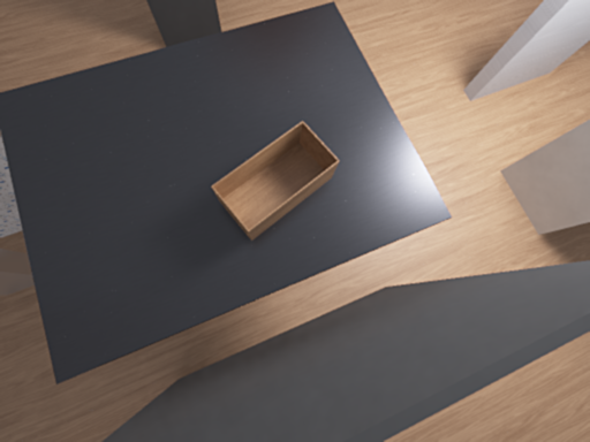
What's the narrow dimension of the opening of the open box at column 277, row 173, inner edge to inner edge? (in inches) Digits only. 6.4
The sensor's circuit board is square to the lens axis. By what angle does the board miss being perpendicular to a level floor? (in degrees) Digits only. 75
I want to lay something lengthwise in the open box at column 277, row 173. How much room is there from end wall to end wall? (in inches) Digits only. 13.1
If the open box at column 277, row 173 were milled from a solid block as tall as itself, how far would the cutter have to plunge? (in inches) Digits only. 5.0
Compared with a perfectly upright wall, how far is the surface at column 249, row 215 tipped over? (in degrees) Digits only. 90
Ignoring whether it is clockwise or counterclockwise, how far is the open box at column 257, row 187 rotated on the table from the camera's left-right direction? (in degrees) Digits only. 40
